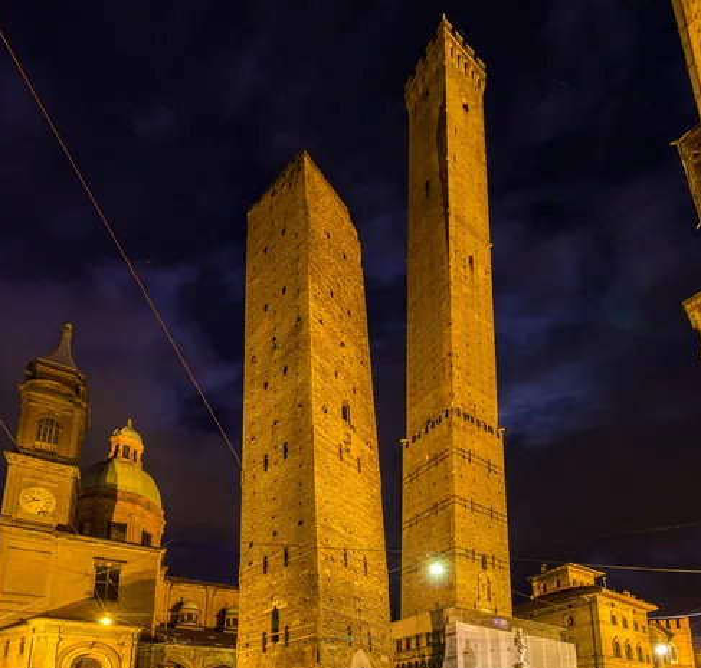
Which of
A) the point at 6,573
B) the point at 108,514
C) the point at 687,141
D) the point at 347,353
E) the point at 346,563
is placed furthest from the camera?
the point at 108,514

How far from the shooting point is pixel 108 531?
38.0 m

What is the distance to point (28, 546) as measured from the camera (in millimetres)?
32495

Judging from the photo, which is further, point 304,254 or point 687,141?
point 304,254

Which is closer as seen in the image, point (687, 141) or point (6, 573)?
point (687, 141)

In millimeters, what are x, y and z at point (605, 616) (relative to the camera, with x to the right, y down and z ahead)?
(14668, 16298, 41506)

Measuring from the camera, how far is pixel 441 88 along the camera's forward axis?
147 feet

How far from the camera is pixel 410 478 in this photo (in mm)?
37058

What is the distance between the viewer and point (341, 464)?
23.0m

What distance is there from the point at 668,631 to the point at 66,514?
4282 cm

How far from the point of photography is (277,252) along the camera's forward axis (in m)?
27.2

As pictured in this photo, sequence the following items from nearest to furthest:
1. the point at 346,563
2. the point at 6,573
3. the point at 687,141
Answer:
1. the point at 687,141
2. the point at 346,563
3. the point at 6,573

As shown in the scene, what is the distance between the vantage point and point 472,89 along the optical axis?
47.4m

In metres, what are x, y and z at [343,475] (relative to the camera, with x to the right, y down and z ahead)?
(-0.23, 4.53, 22.89)

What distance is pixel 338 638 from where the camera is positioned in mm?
19755

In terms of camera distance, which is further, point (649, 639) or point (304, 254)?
point (649, 639)

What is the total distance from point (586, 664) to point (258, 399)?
1095 inches

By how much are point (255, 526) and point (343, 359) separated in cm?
645

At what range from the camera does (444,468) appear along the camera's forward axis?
34.3m

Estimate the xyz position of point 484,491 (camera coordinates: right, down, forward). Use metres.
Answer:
(6.45, 7.61, 34.75)

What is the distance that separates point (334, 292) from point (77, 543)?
1853cm

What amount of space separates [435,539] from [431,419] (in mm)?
6017

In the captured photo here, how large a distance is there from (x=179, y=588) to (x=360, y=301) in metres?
22.8
